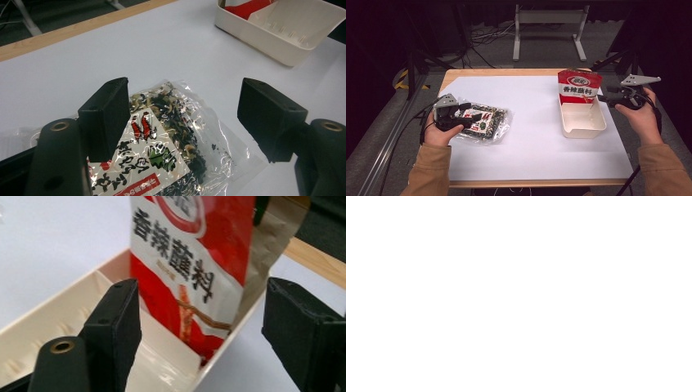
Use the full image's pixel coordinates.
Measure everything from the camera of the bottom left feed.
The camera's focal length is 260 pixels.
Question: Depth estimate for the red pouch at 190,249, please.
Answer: 6.8 in

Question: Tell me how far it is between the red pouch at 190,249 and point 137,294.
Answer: 3.5 in

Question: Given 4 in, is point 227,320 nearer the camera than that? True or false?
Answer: false

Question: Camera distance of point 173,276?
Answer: 8.0 in

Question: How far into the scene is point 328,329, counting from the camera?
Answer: 2.7 in

